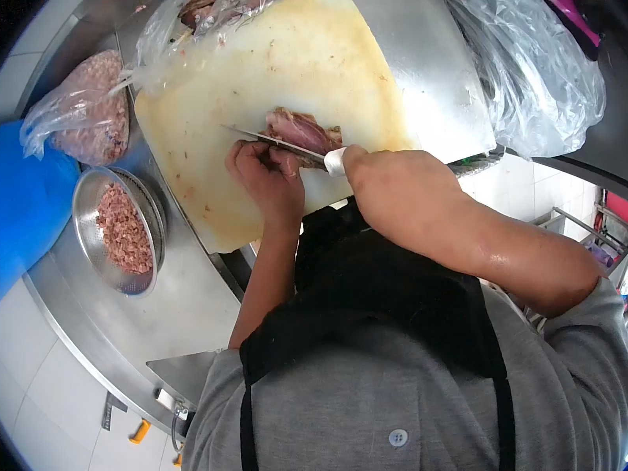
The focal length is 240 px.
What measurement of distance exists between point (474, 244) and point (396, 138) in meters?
0.230

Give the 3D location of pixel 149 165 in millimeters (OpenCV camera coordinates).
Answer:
(-312, -133, 364)

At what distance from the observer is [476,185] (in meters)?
1.182

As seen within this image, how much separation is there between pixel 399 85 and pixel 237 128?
0.256m

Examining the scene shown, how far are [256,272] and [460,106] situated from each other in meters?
0.434

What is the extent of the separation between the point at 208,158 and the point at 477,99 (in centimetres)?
46.7

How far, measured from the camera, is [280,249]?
12.74 inches

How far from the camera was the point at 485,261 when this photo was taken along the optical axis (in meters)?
0.149

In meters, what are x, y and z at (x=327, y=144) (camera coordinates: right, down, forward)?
(0.018, -0.125, 0.314)

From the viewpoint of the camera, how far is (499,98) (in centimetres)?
27.5

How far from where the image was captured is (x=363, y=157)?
194 mm

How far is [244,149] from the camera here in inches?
10.76

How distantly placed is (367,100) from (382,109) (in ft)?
0.086

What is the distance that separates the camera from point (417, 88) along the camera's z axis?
308 millimetres

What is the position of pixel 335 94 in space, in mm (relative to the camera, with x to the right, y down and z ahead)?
(28, -200, 299)

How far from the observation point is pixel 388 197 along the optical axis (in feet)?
0.588

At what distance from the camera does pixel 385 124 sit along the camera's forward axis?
1.034 ft
